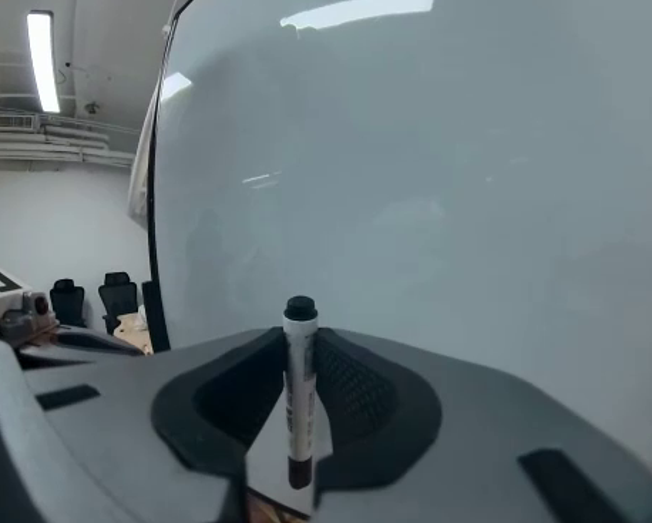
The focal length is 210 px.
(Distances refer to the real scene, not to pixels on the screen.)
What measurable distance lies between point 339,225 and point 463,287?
8.3 centimetres

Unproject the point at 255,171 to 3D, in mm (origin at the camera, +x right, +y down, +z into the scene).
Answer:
(-59, -74, 162)

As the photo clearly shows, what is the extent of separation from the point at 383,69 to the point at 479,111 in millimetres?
70

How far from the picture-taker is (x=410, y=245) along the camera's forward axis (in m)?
0.12

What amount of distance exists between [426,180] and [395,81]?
0.07m

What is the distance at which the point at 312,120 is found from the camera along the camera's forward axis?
0.14 meters

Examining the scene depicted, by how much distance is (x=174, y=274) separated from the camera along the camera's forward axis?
0.23 meters

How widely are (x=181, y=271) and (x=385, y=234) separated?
22.4cm

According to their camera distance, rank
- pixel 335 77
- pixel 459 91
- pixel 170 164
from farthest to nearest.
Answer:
pixel 170 164 > pixel 335 77 > pixel 459 91

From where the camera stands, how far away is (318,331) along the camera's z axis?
0.11 m

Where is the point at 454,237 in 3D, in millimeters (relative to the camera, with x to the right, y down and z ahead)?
(73, -12, 113)

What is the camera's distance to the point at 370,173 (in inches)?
4.99

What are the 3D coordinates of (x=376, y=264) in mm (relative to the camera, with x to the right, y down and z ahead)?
(31, 2, 133)

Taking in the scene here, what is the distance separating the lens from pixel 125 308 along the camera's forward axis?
209.5 cm

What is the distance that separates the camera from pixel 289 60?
0.14 m

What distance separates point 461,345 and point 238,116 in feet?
0.83

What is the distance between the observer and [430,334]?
0.12 meters

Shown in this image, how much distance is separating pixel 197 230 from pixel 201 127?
0.12 meters

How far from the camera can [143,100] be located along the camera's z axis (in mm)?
1579

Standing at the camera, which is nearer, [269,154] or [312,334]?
[312,334]

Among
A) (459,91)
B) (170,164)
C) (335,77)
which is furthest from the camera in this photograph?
(170,164)

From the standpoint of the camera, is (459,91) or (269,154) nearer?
(459,91)
